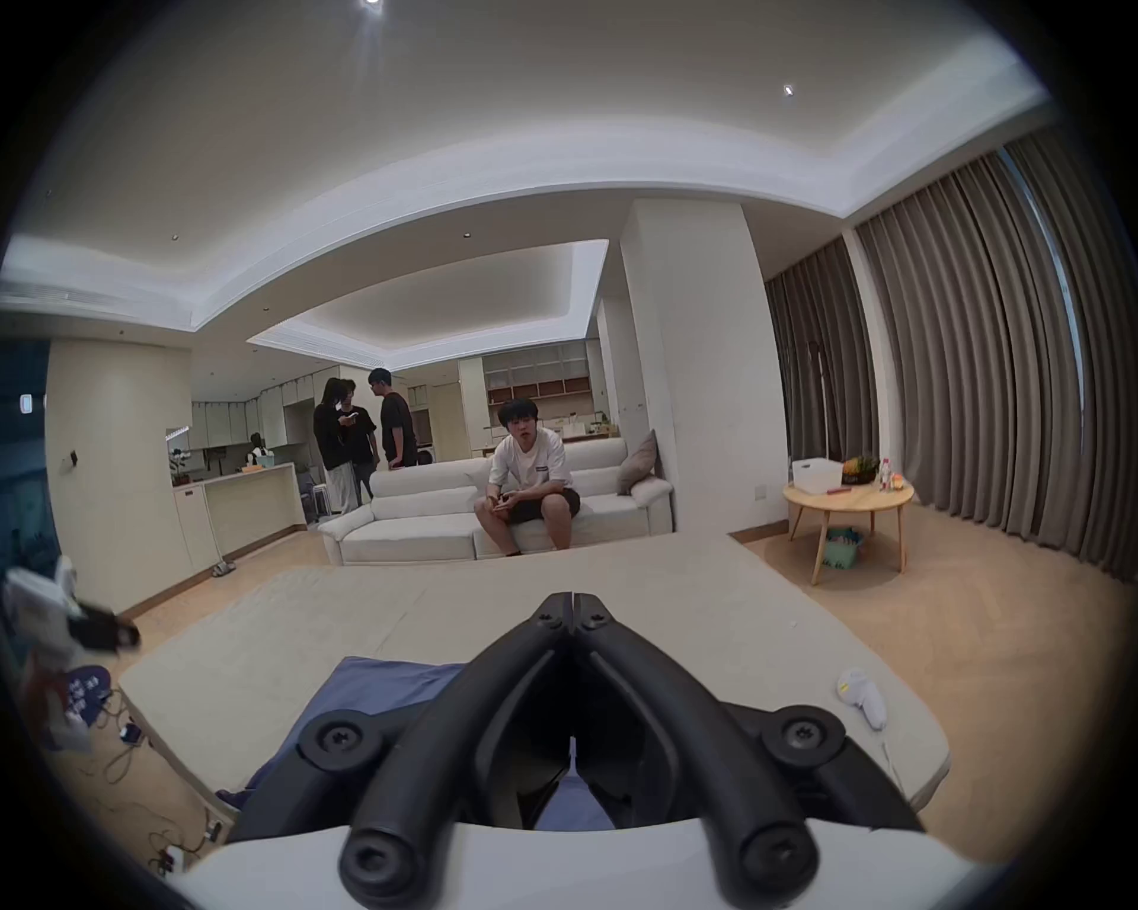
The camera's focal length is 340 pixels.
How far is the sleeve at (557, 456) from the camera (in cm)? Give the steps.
Physical span ~ 27.8 cm
Endpoints: (555, 434), (560, 481)
Span in pixels = sqrt((560 - 555)**2 + (481 - 434)**2) = 47 px
Distance from the camera = focal length * physical span / span in pixels = 340 * 27.8 / 47 = 201.1 cm
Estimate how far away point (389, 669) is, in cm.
60.3
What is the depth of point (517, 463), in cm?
208.9
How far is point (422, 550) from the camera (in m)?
2.182
